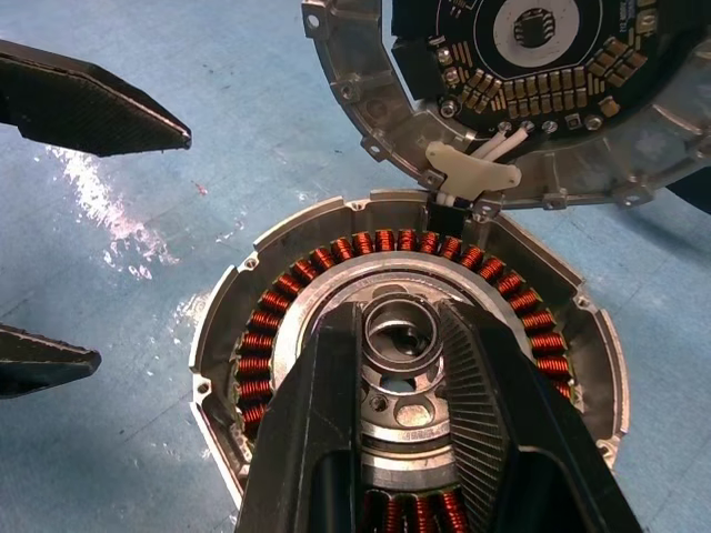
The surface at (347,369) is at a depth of 7.2 centimetres.
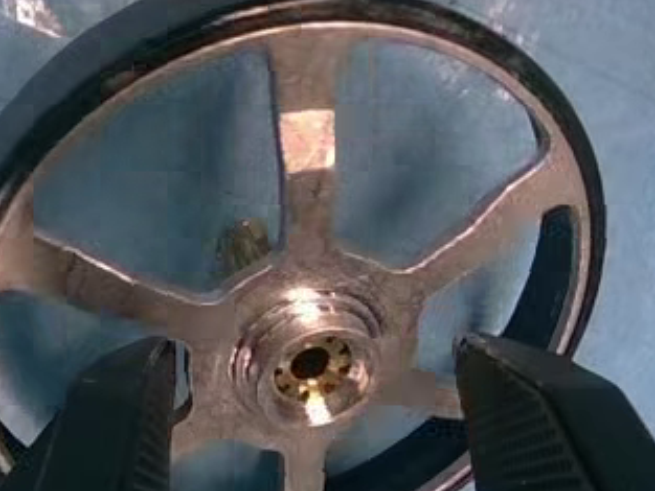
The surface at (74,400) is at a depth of 7.5 centimetres.
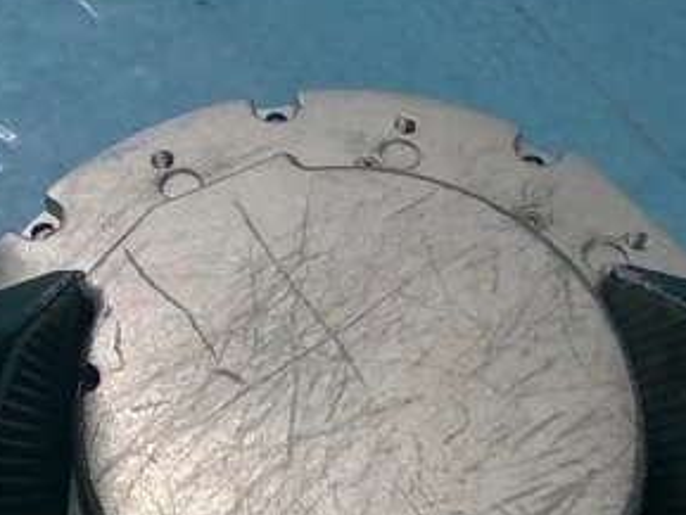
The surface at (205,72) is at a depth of 17.5 centimetres.
